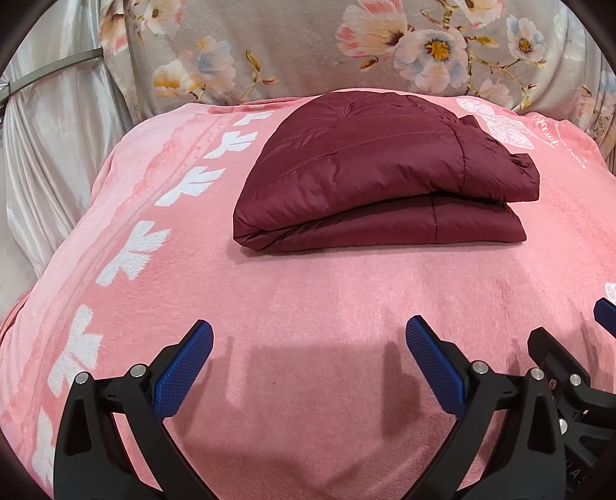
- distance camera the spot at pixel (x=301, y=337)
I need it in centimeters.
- 13.6 cm
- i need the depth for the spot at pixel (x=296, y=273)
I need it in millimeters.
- 172 mm
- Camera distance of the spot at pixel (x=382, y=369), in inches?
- 4.4 in
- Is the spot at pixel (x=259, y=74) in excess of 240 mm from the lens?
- Yes
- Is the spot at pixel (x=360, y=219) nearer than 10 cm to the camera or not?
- No
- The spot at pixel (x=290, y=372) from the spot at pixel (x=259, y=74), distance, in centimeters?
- 66.7 cm
